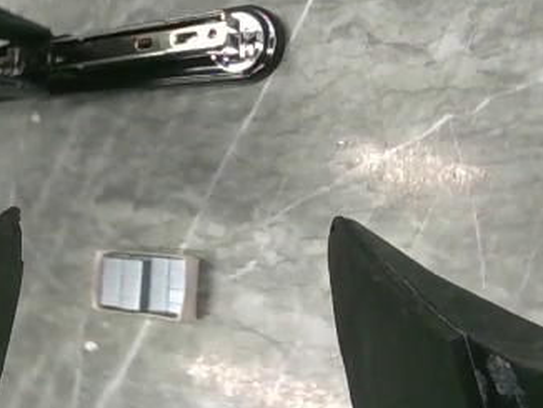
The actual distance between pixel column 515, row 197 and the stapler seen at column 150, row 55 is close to 17.7 cm.
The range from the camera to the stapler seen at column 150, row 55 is 31.8 cm.
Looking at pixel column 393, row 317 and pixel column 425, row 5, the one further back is pixel column 425, row 5.
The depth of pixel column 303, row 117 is 29.9 cm.
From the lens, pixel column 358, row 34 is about 29.0 cm away.
